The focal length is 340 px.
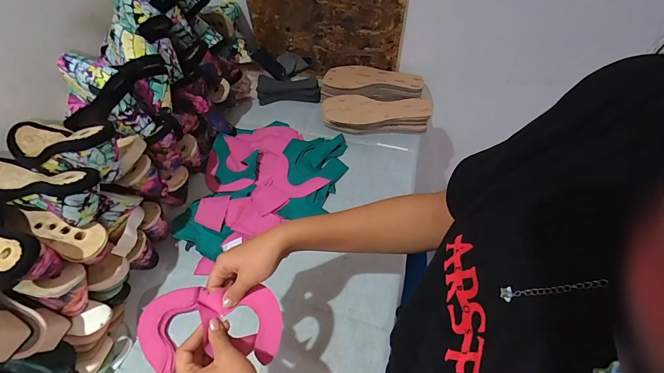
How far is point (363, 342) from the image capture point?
21.42 inches

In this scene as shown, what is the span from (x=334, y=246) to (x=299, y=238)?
4.6cm

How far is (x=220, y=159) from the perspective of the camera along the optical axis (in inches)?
29.47

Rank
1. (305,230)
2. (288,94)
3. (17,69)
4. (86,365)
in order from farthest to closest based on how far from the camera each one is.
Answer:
1. (288,94)
2. (17,69)
3. (86,365)
4. (305,230)

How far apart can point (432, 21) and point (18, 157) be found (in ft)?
2.582

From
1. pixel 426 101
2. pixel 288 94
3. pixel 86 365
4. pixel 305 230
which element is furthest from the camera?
pixel 288 94

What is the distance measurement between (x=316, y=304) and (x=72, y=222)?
15.34 inches

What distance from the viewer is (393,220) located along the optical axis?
0.407 metres

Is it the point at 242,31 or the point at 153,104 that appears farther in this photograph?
the point at 242,31

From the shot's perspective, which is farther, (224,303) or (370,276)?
(370,276)

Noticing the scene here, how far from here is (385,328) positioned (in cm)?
55.8

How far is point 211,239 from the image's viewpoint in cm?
63.7

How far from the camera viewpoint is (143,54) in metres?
0.553

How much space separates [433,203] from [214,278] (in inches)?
10.99

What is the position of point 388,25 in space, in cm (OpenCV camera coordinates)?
(12.2, -35.0, 72.9)

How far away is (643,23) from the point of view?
72.6cm

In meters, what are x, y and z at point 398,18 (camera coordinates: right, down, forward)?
(0.141, -0.356, 0.711)

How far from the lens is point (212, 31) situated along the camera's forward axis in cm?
74.0

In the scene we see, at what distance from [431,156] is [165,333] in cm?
85.0

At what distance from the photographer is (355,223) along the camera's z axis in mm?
410

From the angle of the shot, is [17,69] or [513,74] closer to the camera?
[17,69]

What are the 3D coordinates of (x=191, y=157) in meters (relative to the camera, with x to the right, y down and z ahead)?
(-0.286, -0.058, 0.681)

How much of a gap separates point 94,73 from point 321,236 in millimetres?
452
